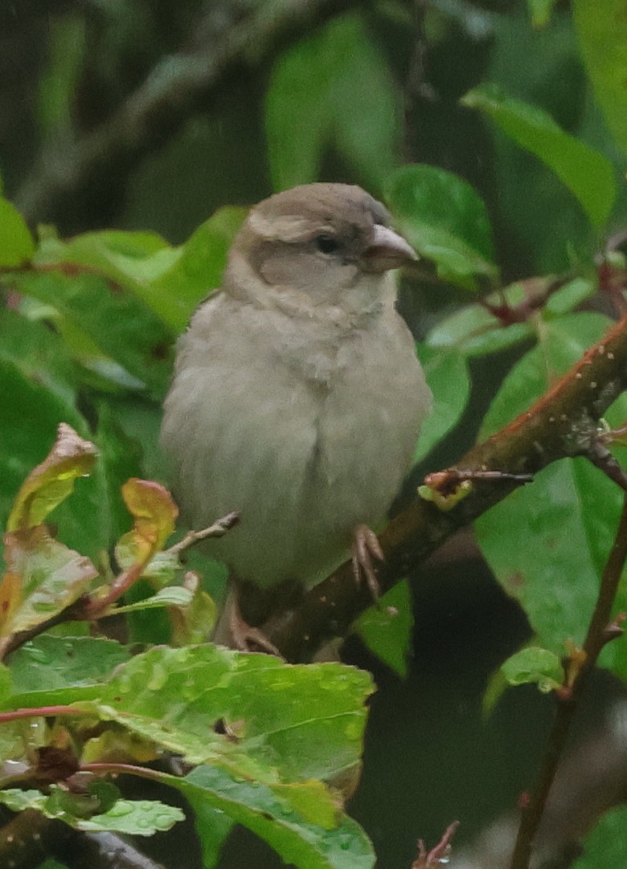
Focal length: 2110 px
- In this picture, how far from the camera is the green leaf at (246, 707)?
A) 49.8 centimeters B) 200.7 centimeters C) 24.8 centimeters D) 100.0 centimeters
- A)
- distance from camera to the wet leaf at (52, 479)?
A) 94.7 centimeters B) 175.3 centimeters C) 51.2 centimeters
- C)
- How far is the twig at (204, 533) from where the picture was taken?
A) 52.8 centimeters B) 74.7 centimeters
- A)
